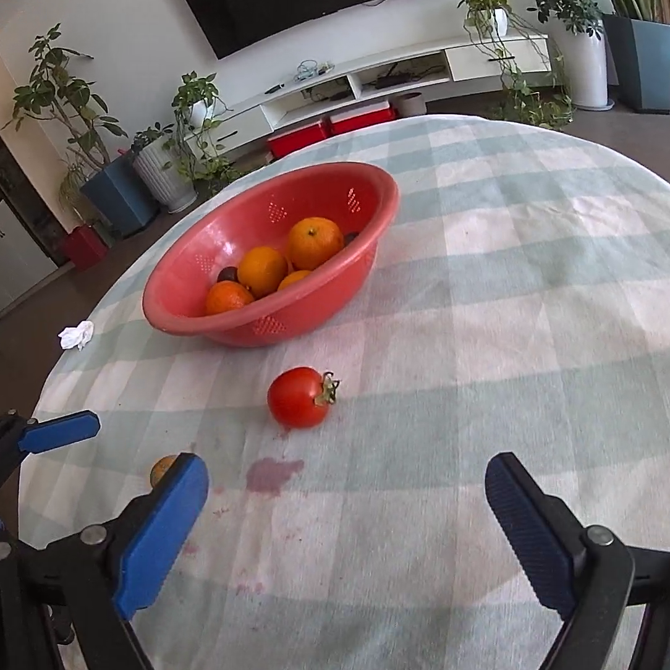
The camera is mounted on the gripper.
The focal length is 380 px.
[request] Determine the physical width of the red tomato located at (300, 397). Report lengths in millimeters. Return JSON.
[reply] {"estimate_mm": 33}
[request] If I'm looking through this camera, how far away is the white tissue located at (77, 335) in millimeters? Return JSON.
[reply] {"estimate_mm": 365}
